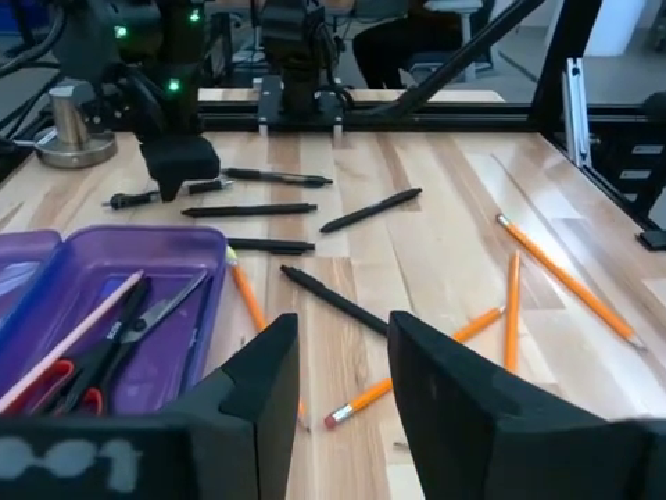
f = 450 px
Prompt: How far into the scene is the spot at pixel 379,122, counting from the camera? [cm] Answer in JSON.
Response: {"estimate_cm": 66.3}

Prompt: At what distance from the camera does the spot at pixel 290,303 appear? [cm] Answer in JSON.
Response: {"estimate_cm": 37.5}

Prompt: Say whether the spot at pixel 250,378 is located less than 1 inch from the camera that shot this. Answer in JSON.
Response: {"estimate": false}

